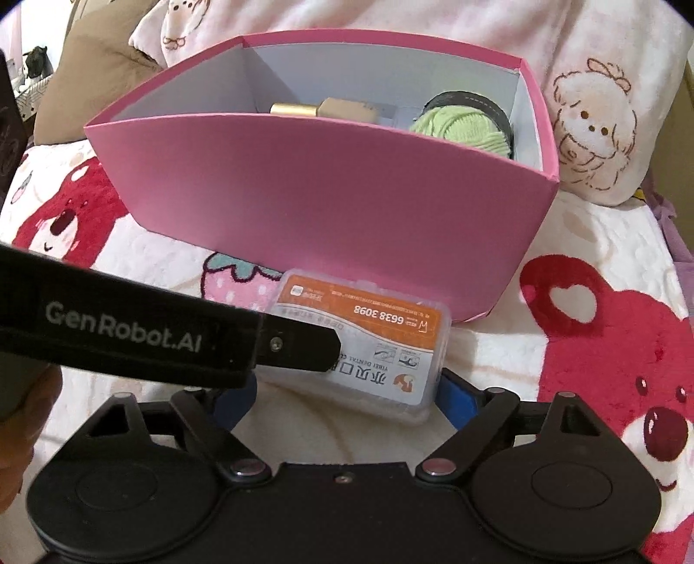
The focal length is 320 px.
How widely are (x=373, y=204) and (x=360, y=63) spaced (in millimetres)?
209

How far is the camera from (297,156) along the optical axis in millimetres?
118

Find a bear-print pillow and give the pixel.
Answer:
[594,113]

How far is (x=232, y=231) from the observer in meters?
0.182

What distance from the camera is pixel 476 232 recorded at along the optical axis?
0.113m

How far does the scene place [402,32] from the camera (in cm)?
19.9

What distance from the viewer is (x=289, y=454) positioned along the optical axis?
13.8 cm

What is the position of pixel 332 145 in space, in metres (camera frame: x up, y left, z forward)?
(0.057, 0.004, 0.108)

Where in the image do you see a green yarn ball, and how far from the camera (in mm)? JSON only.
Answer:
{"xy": [464, 126], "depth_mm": 170}

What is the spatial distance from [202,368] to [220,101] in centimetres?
30.5

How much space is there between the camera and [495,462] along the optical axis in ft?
0.183

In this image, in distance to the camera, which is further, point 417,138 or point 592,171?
point 592,171

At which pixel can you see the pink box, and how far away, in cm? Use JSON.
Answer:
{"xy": [329, 182], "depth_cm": 12.4}

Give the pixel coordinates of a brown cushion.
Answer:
(86, 78)

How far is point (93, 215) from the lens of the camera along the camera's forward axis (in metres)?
0.255

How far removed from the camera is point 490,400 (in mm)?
89

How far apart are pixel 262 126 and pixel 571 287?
0.203m

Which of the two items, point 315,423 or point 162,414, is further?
point 315,423

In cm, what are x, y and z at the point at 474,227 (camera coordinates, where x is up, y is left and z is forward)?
(2.8, -4.9, 11.2)

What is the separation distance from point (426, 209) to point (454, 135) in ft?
0.311

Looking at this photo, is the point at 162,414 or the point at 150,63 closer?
the point at 162,414

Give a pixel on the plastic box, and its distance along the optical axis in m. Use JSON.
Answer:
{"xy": [368, 343], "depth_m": 0.140}

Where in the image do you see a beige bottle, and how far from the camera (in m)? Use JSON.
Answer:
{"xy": [342, 109], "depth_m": 0.229}
